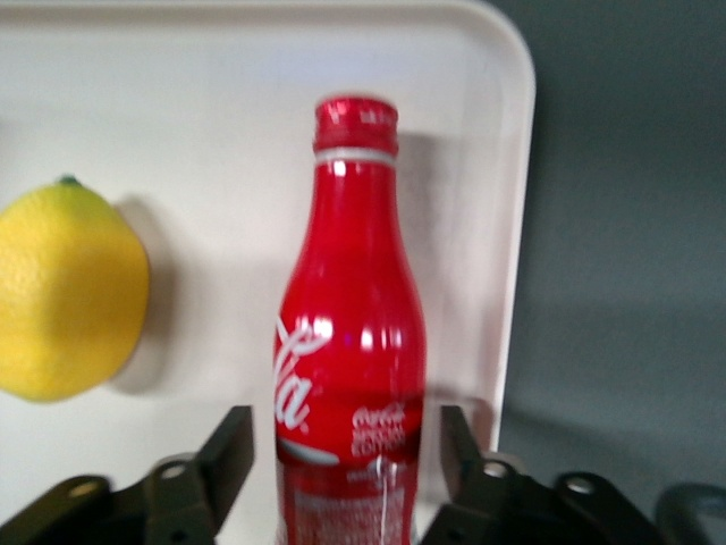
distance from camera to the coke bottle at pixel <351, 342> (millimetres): 123
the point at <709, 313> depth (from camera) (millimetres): 165
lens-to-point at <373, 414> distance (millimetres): 125
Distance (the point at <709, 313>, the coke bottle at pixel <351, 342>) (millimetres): 142
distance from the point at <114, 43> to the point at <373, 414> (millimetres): 199
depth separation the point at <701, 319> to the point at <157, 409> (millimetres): 32
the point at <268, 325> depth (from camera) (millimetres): 188
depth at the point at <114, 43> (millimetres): 196
